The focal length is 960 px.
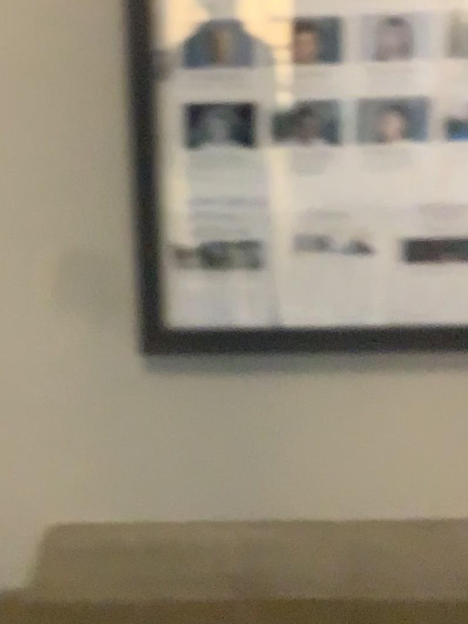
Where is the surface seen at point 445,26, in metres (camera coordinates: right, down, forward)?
(0.39, -0.52, 1.76)

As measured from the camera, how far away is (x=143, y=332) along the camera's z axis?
6.25ft

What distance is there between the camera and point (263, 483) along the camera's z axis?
79.1 inches

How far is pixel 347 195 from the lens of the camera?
5.94ft

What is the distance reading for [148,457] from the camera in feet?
6.56

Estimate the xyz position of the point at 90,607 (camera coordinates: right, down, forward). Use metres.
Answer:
(-0.29, 0.61, 2.00)

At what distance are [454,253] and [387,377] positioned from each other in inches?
11.0

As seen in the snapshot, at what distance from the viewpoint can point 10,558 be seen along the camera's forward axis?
6.75 feet

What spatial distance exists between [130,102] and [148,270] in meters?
0.33

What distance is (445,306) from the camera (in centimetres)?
185

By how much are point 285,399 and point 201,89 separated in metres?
0.64

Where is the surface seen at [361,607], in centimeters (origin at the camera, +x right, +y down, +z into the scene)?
(25, 59, 198)

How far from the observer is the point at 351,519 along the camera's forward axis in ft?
6.62

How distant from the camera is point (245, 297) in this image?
188cm

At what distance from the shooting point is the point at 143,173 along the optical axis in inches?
72.1
